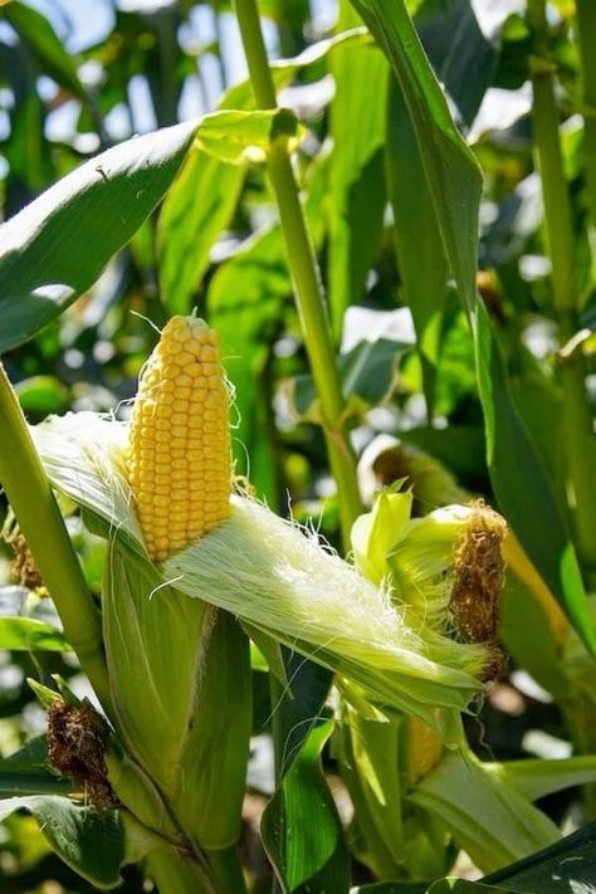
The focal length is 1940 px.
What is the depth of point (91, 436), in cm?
99.7
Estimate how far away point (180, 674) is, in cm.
95.7
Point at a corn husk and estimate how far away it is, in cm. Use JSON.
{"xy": [275, 584], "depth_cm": 94.4}
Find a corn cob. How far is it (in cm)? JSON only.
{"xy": [181, 440], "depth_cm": 93.1}
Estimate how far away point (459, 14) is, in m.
1.27
